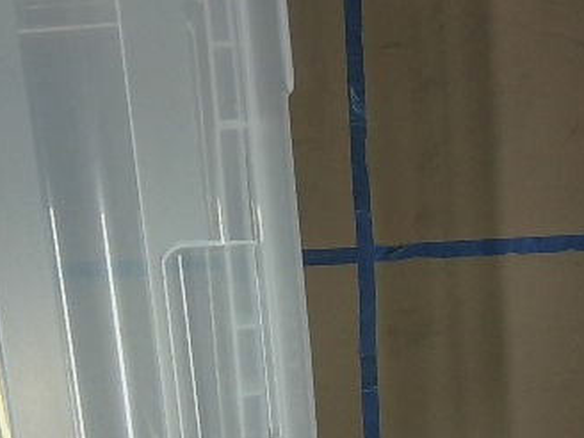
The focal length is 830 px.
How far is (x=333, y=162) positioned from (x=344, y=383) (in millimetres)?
135

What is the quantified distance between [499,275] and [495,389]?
0.071m

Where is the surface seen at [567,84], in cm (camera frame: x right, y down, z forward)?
(15.8, -7.7, 47.8)

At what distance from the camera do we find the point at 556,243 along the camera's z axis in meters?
0.488

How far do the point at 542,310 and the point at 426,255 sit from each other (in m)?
0.078

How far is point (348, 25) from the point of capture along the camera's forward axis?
479 millimetres

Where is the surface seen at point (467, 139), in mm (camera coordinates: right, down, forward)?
(102, -46, 484)

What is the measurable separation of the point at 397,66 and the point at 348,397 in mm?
200

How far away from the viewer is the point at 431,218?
1.605 ft

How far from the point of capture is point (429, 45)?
18.84 inches

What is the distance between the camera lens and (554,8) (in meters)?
0.474

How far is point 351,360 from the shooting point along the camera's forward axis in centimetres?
50.0

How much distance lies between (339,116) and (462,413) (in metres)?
0.196

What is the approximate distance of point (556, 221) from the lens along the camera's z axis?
19.16 inches

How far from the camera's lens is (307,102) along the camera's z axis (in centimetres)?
48.5

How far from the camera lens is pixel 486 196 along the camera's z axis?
48.7 centimetres

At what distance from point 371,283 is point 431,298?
0.123 feet

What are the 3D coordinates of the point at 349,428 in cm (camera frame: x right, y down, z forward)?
(3.6, 13.0, 50.5)
